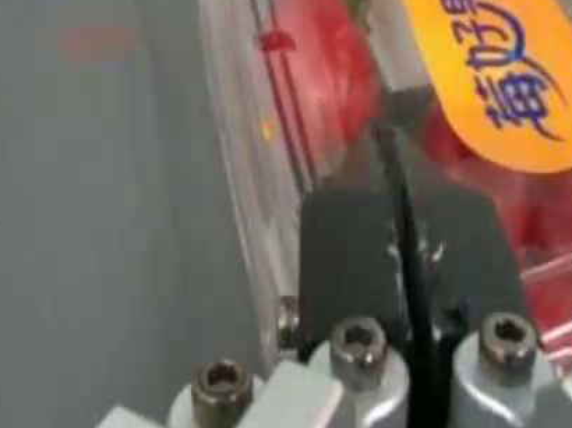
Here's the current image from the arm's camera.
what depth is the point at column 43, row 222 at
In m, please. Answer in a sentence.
The camera sees the point at column 43, row 222 at a depth of 0.132 meters.
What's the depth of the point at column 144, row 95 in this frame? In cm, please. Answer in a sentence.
The depth of the point at column 144, row 95 is 15.4 centimeters.
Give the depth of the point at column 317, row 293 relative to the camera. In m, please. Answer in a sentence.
The point at column 317, row 293 has a depth from the camera of 0.101 meters.
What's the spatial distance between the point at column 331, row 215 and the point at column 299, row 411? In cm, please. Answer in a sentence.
The Euclidean distance from the point at column 331, row 215 to the point at column 299, row 411 measures 3.8 centimeters.
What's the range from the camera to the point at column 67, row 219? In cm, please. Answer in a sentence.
In this image, the depth of the point at column 67, row 219 is roughly 13.4 centimeters.
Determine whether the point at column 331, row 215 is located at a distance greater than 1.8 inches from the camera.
Yes.
